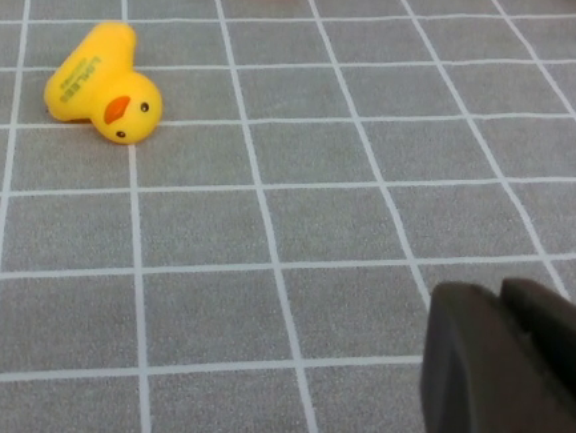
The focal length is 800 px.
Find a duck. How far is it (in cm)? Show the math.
Position in the image: (104, 89)
Edges: (71, 54), (154, 128)
Apparent span = √((154 − 71)² + (128 − 54)²) = 111 px
True span ≈ 4.5 cm
Depth = focal length × true span ÷ apparent span = 800 × 4.5 ÷ 111 = 32.4 cm
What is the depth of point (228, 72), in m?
0.376
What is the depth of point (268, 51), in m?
0.390
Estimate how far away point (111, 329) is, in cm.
26.5
